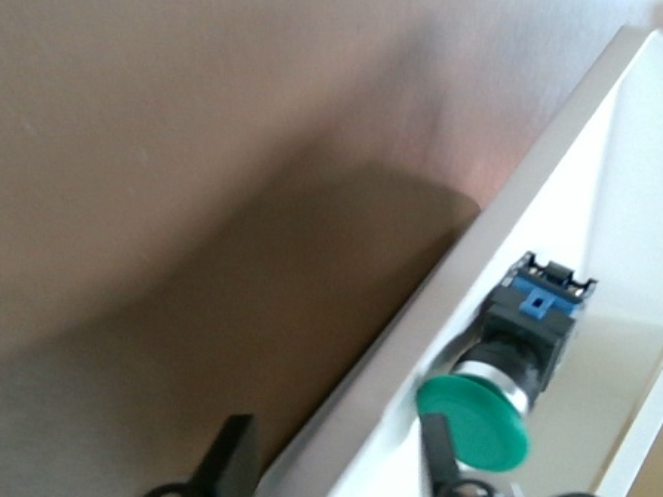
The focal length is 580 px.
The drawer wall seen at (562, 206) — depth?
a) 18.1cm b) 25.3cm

b)

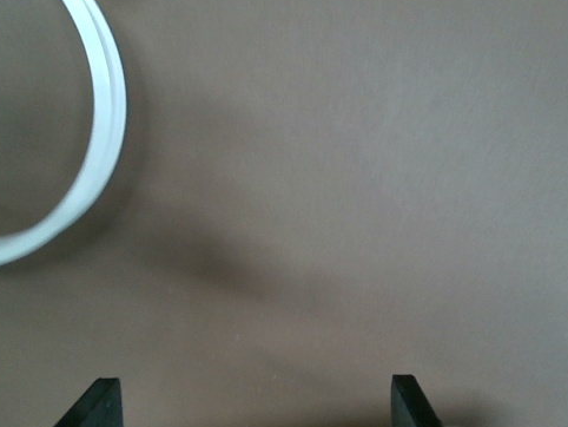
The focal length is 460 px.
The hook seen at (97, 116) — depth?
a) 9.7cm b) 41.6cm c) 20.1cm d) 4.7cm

c)

